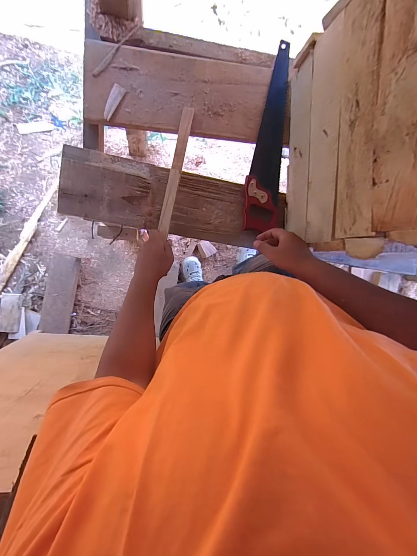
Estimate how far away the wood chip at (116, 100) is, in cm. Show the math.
Endpoints: (121, 86), (104, 118)
Actual size ≈ 8.3 cm
Size in pixels = √((121 − 104)² + (118 − 86)²) = 36 px
Focal length ≈ 250 px
Distance = focal length × actual size ÷ size in pixels = 250 × 8.3 ÷ 36 = 57.6 cm
